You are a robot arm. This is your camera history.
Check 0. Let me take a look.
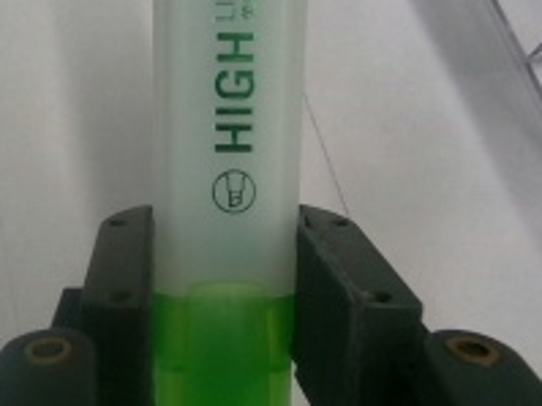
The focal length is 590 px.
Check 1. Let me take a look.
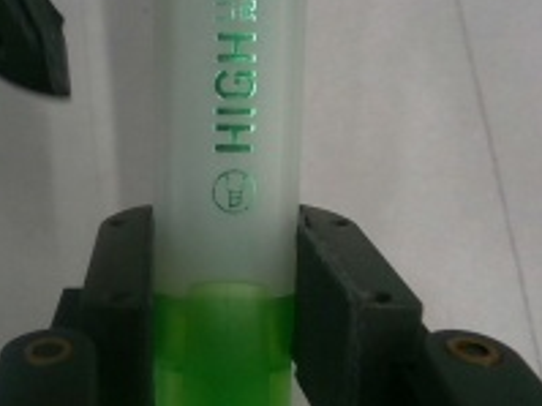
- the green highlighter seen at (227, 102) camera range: 7.8 centimetres
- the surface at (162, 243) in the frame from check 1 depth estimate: 8.2 centimetres
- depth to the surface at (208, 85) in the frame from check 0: 8.2 centimetres
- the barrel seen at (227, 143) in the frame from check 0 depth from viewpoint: 8.3 centimetres
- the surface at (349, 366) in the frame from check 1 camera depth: 7.4 centimetres
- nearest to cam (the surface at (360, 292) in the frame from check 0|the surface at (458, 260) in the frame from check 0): The surface at (360, 292) in the frame from check 0
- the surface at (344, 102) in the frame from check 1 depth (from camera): 14.5 centimetres
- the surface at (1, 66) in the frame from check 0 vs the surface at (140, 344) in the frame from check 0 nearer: The surface at (140, 344) in the frame from check 0
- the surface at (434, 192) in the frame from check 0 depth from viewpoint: 17.1 centimetres
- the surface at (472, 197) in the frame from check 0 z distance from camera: 17.2 centimetres
